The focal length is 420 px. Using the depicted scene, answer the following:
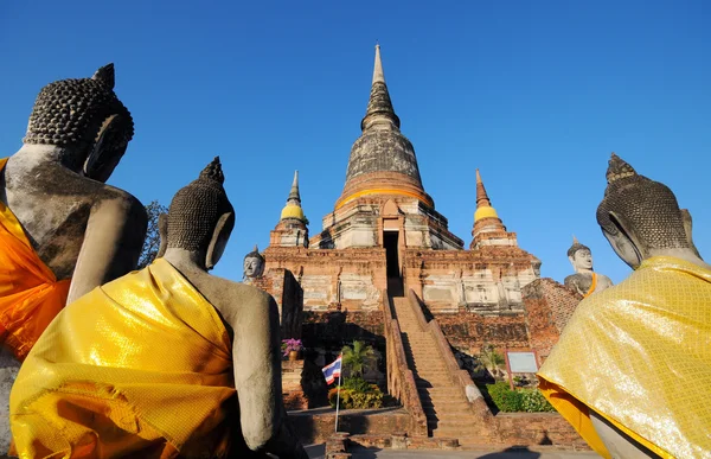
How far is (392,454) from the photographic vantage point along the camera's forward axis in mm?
7324

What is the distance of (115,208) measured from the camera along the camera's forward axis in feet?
7.76

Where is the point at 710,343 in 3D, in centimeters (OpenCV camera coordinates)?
(154, 49, 182)

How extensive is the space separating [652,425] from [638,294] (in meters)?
0.57

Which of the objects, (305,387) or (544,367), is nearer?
(544,367)

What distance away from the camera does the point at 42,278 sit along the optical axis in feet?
7.02

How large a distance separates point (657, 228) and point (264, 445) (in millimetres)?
2284

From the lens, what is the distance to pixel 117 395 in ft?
5.14

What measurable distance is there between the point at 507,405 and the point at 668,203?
10184 mm

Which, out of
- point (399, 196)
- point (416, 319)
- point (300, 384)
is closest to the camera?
point (300, 384)

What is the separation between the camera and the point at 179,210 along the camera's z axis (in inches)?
92.0

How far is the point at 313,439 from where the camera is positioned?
339 inches

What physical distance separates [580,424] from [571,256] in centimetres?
938

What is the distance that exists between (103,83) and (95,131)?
14.0 inches

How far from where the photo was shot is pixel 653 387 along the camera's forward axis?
1771mm

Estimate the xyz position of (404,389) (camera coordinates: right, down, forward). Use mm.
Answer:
(1201, 3907, 10234)

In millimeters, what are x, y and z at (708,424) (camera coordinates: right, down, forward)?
(1383, 763, 1645)

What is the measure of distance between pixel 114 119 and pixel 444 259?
17960 millimetres

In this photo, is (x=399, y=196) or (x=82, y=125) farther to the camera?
(x=399, y=196)

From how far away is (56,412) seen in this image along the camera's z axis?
1.51 meters

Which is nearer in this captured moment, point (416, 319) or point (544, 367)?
point (544, 367)

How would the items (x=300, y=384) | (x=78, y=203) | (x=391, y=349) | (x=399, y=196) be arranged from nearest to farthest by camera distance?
(x=78, y=203), (x=300, y=384), (x=391, y=349), (x=399, y=196)

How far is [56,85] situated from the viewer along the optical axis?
267 cm
